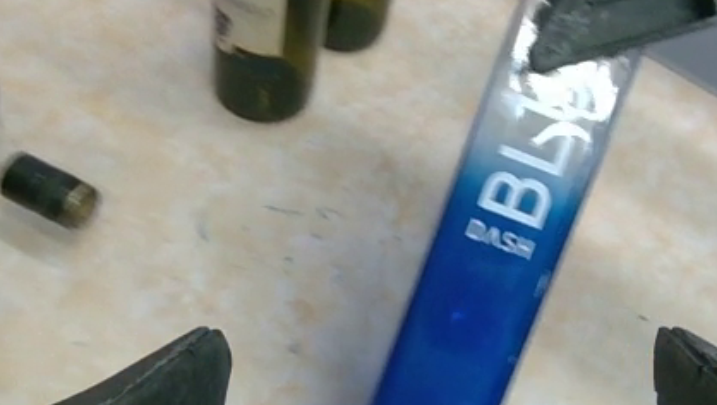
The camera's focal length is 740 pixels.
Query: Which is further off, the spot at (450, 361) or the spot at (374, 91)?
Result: spot at (374, 91)
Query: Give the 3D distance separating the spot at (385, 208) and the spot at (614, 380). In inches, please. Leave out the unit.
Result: 7.7
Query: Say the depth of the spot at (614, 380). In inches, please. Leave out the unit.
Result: 18.5
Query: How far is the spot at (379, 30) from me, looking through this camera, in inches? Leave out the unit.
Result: 24.3
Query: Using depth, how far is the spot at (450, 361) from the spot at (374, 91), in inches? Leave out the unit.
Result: 12.0
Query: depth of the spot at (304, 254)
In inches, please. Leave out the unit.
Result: 19.4
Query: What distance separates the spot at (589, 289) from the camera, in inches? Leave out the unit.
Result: 20.2
